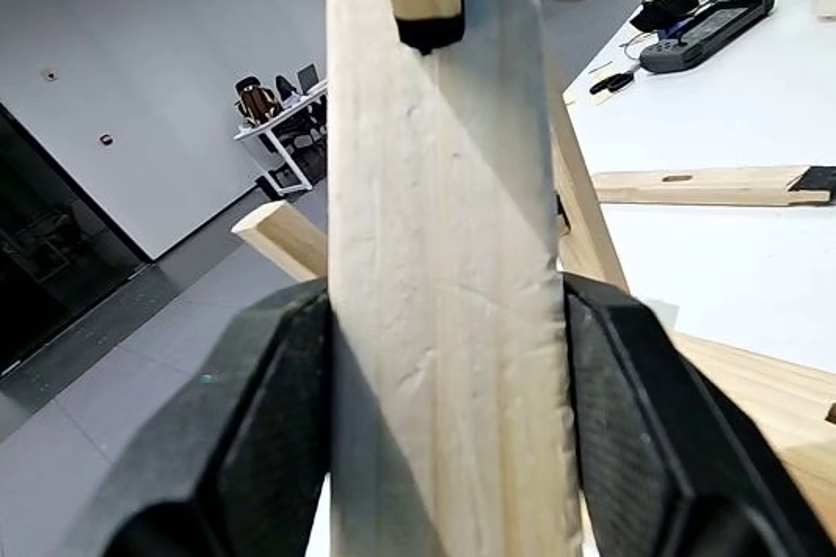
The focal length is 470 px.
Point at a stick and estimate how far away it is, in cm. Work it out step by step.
Location: (458, 535)
Opposite edges: (330, 257), (553, 256)
Size in pixels = sqrt((553 - 330)**2 + (257 - 256)**2) = 223 px
Real size ~ 3.9 cm
Depth = focal length * real size / size in pixels = 470 * 3.9 / 223 = 8.2 cm
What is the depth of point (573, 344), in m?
0.080
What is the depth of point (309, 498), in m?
0.073
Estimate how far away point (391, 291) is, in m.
0.082
